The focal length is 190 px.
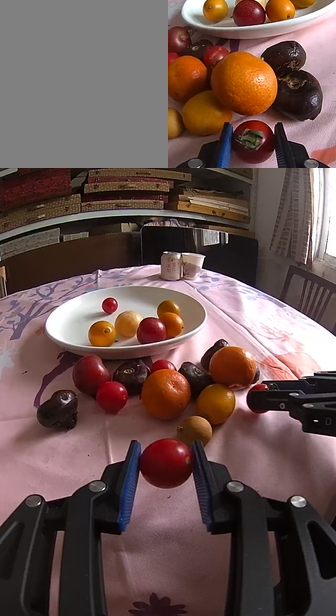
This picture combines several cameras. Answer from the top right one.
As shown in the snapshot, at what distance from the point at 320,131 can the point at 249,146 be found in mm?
59

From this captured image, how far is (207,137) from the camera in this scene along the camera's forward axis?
0.486 ft

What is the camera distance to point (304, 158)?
0.08 m

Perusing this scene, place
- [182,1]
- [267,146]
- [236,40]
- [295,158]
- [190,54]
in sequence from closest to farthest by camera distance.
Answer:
[295,158] → [267,146] → [190,54] → [236,40] → [182,1]

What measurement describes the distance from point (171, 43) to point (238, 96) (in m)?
0.15

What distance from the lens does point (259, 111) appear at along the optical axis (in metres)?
0.13

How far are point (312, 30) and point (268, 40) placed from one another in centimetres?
5.7

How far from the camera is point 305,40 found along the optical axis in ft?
0.70

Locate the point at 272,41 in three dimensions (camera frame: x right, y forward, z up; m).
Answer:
(0.025, 0.220, 0.050)

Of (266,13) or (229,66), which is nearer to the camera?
(229,66)

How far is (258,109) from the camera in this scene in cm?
12.6

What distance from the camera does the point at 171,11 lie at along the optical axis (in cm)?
37.1

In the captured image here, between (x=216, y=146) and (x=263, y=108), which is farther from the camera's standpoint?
(x=263, y=108)

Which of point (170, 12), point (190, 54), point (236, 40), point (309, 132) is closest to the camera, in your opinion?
point (309, 132)

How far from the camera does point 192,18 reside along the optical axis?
267mm

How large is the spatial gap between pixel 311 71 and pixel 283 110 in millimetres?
59

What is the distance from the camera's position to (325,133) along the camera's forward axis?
0.13 meters

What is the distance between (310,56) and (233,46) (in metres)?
0.10

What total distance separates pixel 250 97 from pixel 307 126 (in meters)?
0.05

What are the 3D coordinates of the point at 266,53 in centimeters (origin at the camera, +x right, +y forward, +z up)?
(1.3, 16.1, 2.6)

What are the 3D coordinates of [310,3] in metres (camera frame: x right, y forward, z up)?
(0.082, 0.240, 0.112)

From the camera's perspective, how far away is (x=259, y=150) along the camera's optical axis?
4.21 inches

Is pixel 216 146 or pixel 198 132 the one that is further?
pixel 198 132
